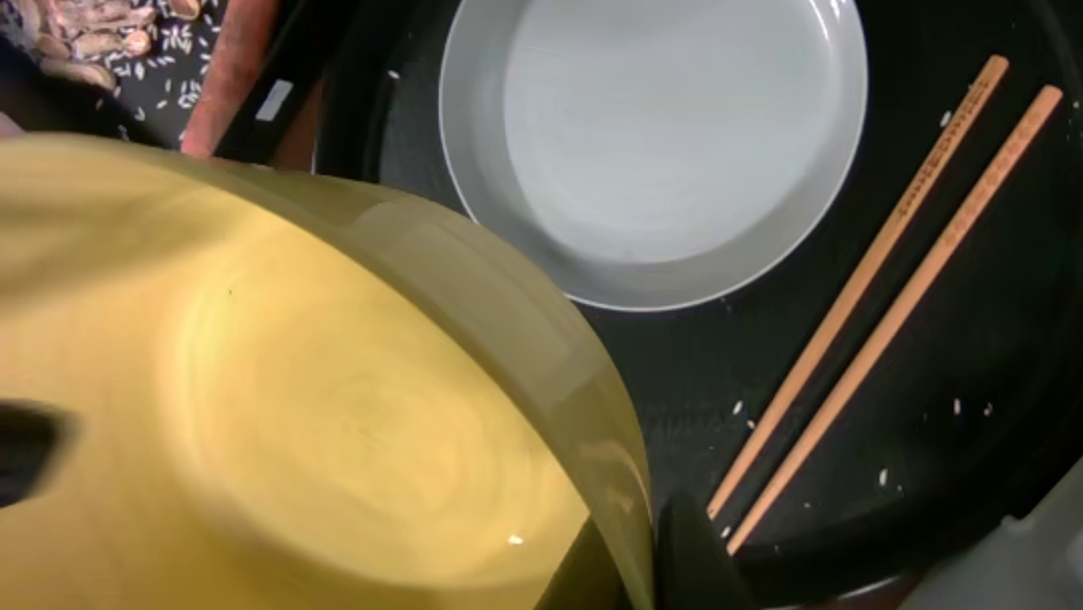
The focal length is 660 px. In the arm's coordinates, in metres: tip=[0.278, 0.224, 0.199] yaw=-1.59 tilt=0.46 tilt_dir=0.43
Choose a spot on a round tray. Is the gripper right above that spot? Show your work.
Round tray: at (991, 381)
Where the gripper would land: (734, 349)
Offset right in the picture ≈ 0.107 m
Offset up in the picture ≈ -0.010 m
Picture right, in the arm's axes = (cos(yaw), sin(yaw)) = (cos(-1.59), sin(-1.59)) = (-0.019, -1.000)
Picture up, in the arm's axes = (-sin(yaw), cos(yaw)) = (1.000, -0.019)
Move = offset right · picture right + offset up · picture up = 0.107 · (-0.019, -1.000) + (-0.010) · (1.000, -0.019) = (-0.012, -0.107) m
New position = tip + move = (0.278, 0.224) + (-0.012, -0.107) = (0.266, 0.117) m
Distance to move = √((-0.012)² + (-0.107)²) = 0.108 m
Lined up (within 0.02 m)? 0.108 ≥ 0.02, so no
